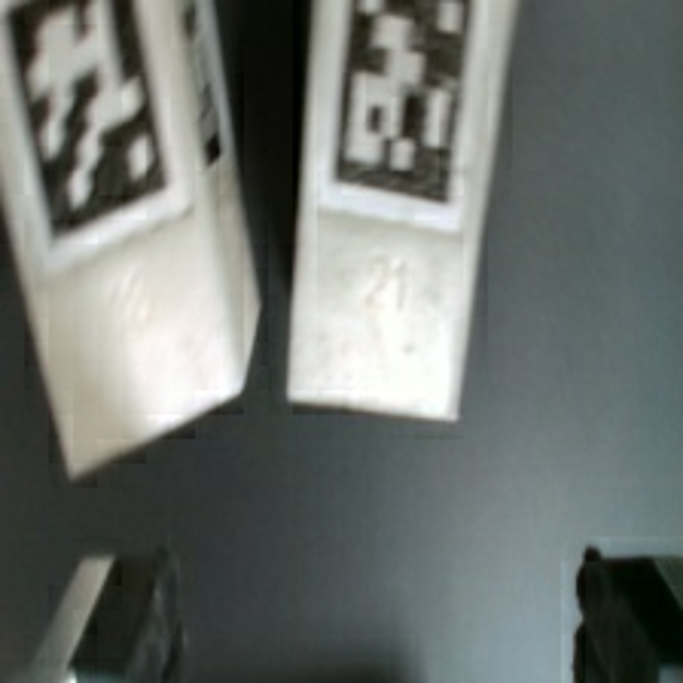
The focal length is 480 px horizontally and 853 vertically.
**How far from the camera would you say the neighbour leg located at x=138, y=230 is?
A. 3.2 inches B. 4.8 inches**
A

**How far from the camera would you say the point at x=474, y=593 is?
A. 5.1 inches B. 1.2 inches C. 3.2 inches D. 2.0 inches**
A

**How far from the camera would you say the point at x=19, y=254 is?
A. 3.1 inches B. 6.3 inches C. 1.6 inches D. 12.7 inches**
A

